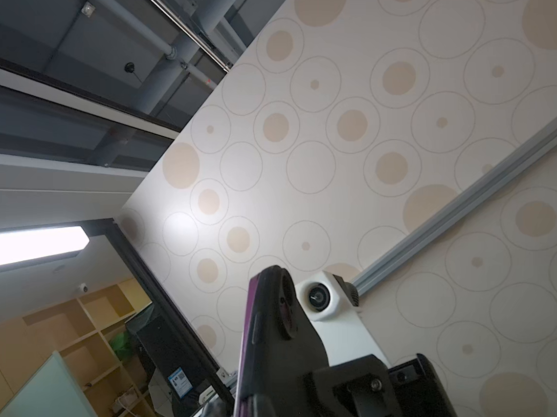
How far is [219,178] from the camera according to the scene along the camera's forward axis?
764 mm

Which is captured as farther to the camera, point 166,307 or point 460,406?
point 166,307

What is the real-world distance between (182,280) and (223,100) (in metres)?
0.416

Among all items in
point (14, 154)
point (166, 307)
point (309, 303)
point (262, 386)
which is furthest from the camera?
point (14, 154)

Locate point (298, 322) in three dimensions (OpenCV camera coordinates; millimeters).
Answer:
(10, 59, 182)

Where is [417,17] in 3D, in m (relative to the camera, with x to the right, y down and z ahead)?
(0.253, -0.333, 0.671)

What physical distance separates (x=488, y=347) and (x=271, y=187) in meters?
0.505

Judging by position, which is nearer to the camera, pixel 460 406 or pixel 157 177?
pixel 460 406

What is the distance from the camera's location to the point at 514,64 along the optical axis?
0.639 meters

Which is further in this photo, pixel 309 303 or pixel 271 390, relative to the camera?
pixel 309 303

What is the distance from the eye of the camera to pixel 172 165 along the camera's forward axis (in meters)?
0.789

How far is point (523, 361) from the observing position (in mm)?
640

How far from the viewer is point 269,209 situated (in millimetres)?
741

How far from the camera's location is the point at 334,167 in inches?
27.91

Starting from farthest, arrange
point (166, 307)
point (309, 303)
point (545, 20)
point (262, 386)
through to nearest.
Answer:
point (166, 307)
point (545, 20)
point (309, 303)
point (262, 386)

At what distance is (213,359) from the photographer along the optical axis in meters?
0.776

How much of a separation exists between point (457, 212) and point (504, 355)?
0.263m

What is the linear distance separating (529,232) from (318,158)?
393 millimetres

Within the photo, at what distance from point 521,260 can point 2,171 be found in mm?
2395

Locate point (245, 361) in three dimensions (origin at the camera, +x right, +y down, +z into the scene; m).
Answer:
(-0.015, 0.061, 0.136)

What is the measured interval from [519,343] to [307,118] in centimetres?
55.9

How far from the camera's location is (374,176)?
0.692 metres

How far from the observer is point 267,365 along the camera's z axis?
13.6 cm
